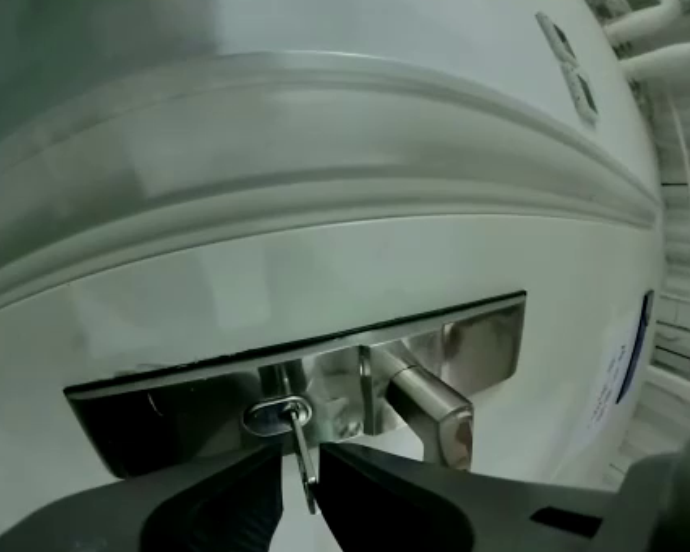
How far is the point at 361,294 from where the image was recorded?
0.429 feet

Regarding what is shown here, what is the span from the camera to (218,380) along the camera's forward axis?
0.098 meters

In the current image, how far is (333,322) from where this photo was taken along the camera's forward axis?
12.6 cm

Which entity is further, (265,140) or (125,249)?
(265,140)

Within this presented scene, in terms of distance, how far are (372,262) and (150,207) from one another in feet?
0.384

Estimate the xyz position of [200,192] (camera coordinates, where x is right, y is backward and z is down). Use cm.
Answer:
(-6.9, -10.8, -4.4)

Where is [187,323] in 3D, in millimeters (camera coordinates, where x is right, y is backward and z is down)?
(-74, -99, 21)

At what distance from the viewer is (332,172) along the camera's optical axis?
0.436ft

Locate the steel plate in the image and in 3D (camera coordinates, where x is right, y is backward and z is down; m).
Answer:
(177, 400), at (-0.080, -0.090, 0.059)

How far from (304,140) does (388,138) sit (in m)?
0.052

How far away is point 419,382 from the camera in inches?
4.80

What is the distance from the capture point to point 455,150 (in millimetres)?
165

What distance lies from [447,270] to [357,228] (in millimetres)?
63

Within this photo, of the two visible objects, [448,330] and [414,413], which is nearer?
[414,413]

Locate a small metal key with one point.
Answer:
(301, 444)

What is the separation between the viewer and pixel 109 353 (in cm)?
8.3

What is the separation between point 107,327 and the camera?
8.4 cm

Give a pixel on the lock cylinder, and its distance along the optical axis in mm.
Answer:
(270, 414), 106 mm

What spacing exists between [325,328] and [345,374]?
0.026 m
